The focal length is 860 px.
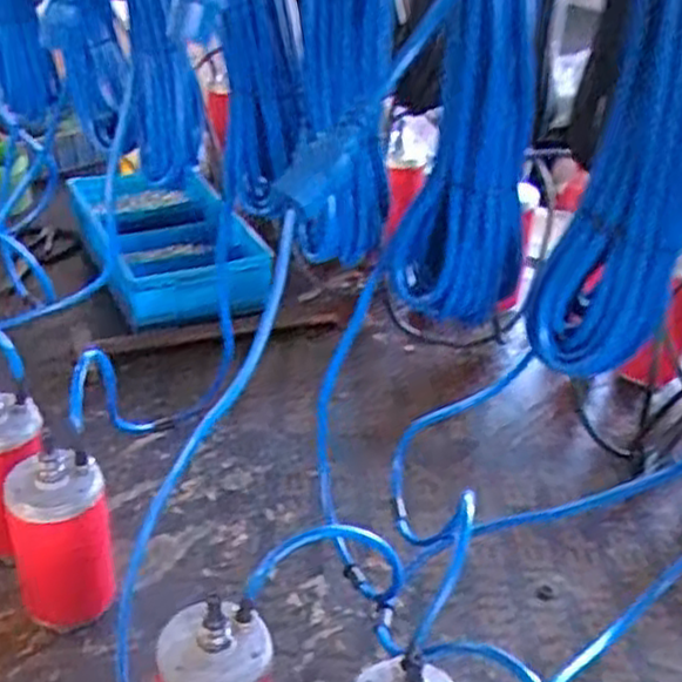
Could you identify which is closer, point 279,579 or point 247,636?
point 247,636

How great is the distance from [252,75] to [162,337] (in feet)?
1.72

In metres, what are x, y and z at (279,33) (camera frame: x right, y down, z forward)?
(-0.038, -0.192, 0.543)

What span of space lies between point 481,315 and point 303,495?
0.34m

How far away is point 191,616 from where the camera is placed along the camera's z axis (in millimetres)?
557

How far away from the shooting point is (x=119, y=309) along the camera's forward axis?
41.31 inches

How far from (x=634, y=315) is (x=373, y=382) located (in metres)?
0.57

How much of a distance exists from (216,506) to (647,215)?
0.55 metres

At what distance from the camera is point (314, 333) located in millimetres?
1064

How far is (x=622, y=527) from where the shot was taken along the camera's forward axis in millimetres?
853

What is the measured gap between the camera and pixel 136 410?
3.051 ft

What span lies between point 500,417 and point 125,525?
433 millimetres

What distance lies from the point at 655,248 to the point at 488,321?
60.9 cm

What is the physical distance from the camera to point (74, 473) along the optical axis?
66.1 cm

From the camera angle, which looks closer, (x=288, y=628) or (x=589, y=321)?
(x=589, y=321)

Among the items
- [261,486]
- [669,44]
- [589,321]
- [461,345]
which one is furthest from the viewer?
[461,345]

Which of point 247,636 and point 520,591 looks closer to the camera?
point 247,636

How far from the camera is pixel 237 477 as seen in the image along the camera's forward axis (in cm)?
88.5

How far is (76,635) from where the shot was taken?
70.7 centimetres

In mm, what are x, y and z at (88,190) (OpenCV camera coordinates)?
(-358, -213, 1219)

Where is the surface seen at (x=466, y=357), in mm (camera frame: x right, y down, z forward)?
(156, 21, 1080)

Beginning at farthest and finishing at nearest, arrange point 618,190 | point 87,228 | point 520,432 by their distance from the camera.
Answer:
point 87,228, point 520,432, point 618,190

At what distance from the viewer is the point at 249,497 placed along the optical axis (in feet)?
2.83
